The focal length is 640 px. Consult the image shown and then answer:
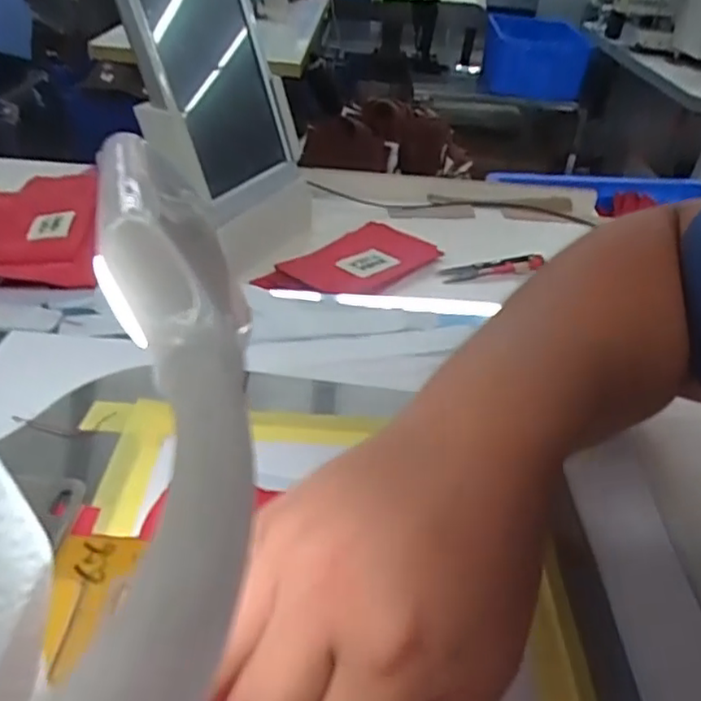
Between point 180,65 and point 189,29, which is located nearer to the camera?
point 189,29

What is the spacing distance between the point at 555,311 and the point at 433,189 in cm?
43.1

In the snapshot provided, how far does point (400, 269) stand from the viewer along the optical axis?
57.0cm

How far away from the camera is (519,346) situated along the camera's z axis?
1.025ft

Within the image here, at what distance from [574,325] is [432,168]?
59.62 inches

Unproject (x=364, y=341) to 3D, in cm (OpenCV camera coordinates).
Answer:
(1.0, -0.7, 45.7)

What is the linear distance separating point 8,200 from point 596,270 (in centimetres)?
57.8

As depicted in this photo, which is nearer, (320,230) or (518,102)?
(320,230)

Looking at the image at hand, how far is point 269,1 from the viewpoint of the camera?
2.23m

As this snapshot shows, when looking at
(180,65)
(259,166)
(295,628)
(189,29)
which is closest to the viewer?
(295,628)

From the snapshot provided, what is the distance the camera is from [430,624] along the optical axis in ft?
0.59

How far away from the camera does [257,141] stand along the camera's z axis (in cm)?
59.6

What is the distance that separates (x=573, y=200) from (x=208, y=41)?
434mm

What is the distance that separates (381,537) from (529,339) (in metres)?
0.16

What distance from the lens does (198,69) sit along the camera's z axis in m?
0.72

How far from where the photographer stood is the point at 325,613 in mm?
180

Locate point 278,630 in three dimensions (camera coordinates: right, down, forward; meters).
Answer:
(-0.021, 0.080, 0.183)

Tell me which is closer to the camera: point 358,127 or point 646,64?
point 358,127

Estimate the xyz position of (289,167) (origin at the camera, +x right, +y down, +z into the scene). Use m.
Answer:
(-0.061, -0.181, 0.629)

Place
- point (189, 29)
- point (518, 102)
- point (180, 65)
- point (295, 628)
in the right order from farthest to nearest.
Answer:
point (518, 102) → point (180, 65) → point (189, 29) → point (295, 628)

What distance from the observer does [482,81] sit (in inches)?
95.10

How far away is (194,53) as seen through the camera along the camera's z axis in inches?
27.45

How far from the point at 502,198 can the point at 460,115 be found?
83.10 inches
